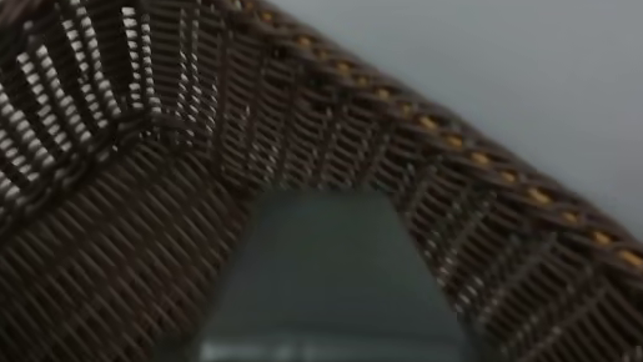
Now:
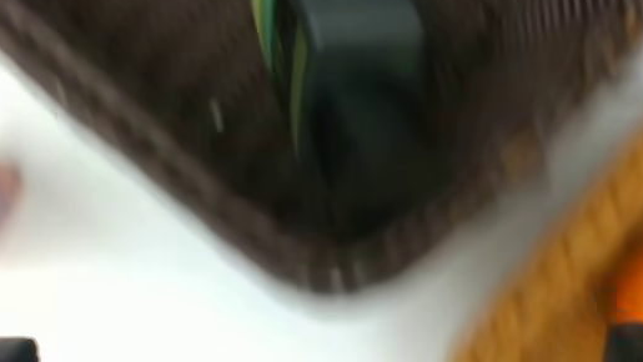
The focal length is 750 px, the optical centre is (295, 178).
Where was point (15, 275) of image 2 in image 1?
out of view
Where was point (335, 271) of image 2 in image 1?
out of view
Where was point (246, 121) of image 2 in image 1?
out of view
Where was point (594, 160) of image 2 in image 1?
out of view
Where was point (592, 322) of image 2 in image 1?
out of view
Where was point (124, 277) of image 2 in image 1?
out of view
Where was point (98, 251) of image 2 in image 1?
out of view
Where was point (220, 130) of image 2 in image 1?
out of view
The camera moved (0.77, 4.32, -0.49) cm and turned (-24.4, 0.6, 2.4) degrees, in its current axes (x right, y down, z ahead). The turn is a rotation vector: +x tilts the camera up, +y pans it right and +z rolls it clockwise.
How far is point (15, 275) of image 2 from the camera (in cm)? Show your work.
Same point in image 1: out of view, so can't triangulate
Estimated depth ≈ 31.0 cm
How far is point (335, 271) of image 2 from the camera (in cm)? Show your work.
Same point in image 1: out of view, so can't triangulate
Estimated depth ≈ 22.0 cm
